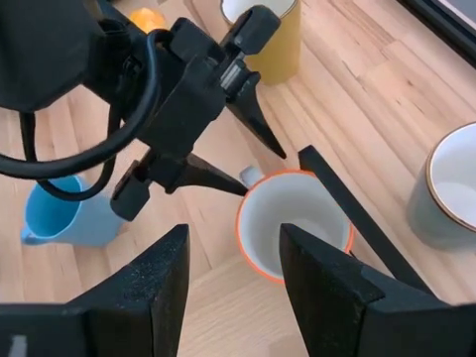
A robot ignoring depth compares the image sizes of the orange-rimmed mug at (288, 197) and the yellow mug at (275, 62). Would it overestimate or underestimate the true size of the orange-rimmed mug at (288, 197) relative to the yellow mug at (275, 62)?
overestimate

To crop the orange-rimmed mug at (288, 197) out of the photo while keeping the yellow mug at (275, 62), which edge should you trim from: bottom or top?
bottom

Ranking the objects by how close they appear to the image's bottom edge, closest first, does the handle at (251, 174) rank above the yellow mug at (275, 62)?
yes

